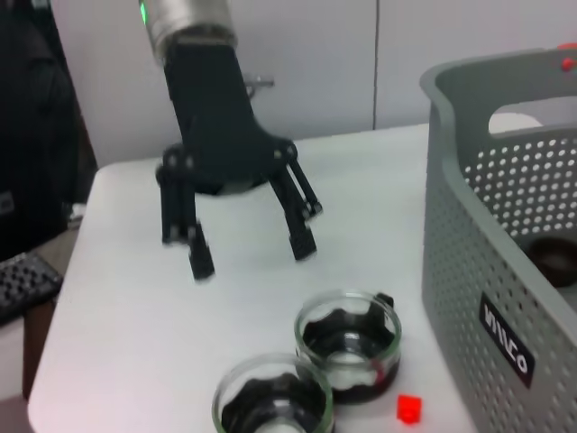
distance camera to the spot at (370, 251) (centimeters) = 53.4
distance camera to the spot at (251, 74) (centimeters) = 73.1
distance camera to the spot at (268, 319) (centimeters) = 46.6
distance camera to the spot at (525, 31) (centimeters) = 74.5
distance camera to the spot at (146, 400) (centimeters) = 40.7
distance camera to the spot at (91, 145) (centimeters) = 79.9
